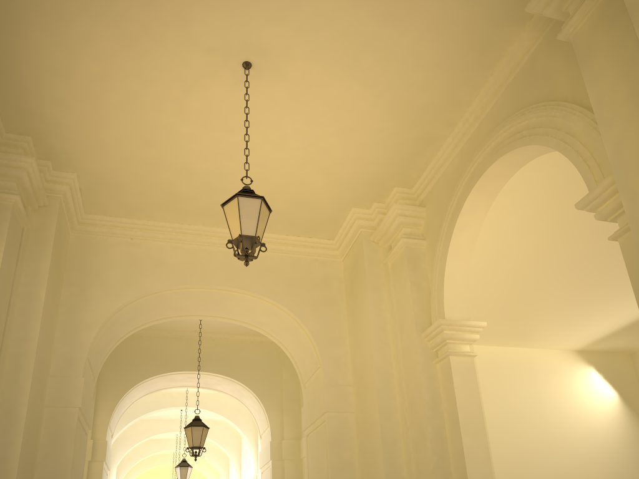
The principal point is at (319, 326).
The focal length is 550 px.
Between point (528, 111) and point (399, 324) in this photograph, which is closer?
point (528, 111)

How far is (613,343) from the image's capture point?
15.8m

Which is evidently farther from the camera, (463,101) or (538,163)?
(538,163)

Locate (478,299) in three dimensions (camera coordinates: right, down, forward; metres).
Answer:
(3.63, -0.63, 12.43)

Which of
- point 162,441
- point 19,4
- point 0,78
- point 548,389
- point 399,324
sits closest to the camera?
point 19,4

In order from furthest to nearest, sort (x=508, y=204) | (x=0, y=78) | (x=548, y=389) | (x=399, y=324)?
(x=548, y=389) → (x=508, y=204) → (x=399, y=324) → (x=0, y=78)

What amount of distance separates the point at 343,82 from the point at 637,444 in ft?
46.2

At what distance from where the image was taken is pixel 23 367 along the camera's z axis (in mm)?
6652

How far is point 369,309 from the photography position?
27.2 feet

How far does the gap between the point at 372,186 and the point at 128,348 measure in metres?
7.29

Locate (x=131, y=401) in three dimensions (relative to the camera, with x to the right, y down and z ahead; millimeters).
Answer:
(-4522, 1797, 13136)

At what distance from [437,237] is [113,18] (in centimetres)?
470

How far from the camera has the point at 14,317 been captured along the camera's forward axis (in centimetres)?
682

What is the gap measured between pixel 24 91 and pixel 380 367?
565 centimetres

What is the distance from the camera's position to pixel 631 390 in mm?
16197

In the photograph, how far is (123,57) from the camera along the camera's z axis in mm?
5911

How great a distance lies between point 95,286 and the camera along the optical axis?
8314mm

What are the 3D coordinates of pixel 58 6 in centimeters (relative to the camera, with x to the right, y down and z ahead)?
(-255, -313, 533)

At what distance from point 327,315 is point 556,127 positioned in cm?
480

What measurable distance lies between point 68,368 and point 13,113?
3.37 meters

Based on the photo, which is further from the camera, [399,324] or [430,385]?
[399,324]

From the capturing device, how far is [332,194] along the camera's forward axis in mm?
8367

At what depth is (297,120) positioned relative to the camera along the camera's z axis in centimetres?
689
